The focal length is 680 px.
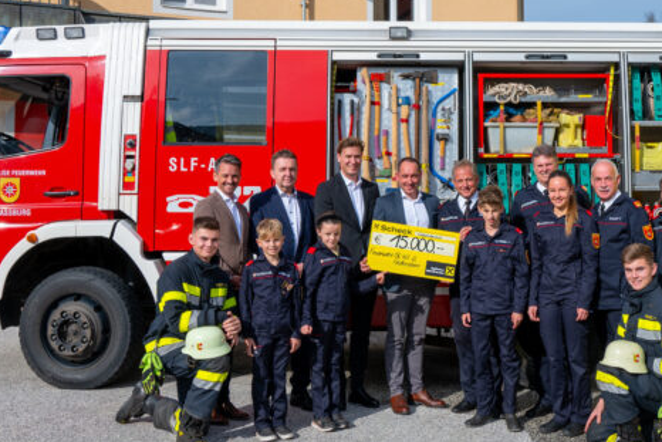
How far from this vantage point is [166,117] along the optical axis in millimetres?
5580

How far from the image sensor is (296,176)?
5056mm

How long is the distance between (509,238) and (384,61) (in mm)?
1944

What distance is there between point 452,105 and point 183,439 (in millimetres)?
3298

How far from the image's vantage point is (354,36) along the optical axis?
559cm

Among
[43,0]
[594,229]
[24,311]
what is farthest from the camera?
[43,0]

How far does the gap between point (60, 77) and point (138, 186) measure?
1141mm

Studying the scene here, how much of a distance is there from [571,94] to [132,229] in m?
3.90

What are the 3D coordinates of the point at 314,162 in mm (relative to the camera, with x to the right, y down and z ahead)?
(-128, -471, 5529)

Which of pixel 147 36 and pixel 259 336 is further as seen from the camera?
pixel 147 36

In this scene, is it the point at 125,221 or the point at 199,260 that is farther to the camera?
the point at 125,221

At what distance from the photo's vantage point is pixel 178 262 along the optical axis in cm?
445

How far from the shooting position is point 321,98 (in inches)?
218

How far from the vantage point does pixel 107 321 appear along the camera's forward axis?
5.50 m

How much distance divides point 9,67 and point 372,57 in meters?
2.98

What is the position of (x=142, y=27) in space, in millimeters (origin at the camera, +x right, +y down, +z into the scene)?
(-1527, -1578, 5683)

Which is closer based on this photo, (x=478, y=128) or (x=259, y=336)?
(x=259, y=336)

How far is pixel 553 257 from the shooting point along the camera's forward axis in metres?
4.39

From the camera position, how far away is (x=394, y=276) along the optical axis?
4889 mm

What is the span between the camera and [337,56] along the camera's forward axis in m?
5.58

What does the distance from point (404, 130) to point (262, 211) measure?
4.91ft

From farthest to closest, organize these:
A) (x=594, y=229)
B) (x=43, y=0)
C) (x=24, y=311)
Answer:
(x=43, y=0), (x=24, y=311), (x=594, y=229)

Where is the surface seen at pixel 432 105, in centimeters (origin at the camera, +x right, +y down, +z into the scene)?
(85, -97, 567)
